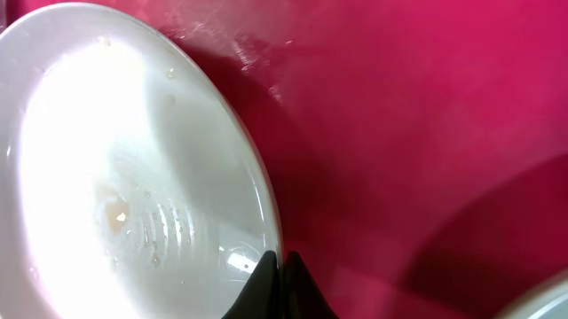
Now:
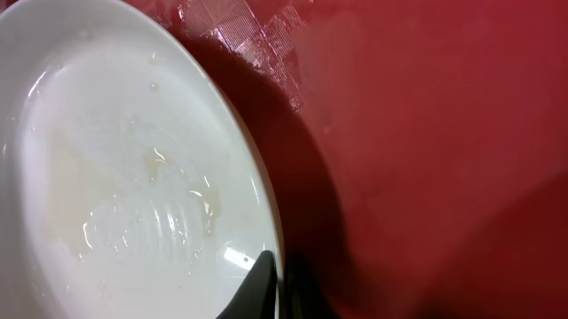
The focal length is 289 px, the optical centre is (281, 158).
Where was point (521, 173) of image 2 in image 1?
[464, 190]
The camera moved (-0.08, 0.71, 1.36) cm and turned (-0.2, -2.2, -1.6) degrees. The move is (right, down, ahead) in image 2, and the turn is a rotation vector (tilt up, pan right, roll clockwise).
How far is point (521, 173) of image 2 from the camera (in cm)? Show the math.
Same point in image 1: (464, 190)
Lens distortion: small
Corrected for the turn = (464, 190) rotated by (0.2, 2.2, 1.6) degrees = (479, 195)
Disparity in x = 479 - 521 = -42 px
Pixels from centre = 479 - 281 = 198 px
Depth = (focal length × move right - pixels from centre × move ahead) / disparity = (289 × (-0.08) - 198 × 1.36) / (-42) = (-23.12 - 269.28) / (-42) = -292.4 / (-42) = 7.0 cm
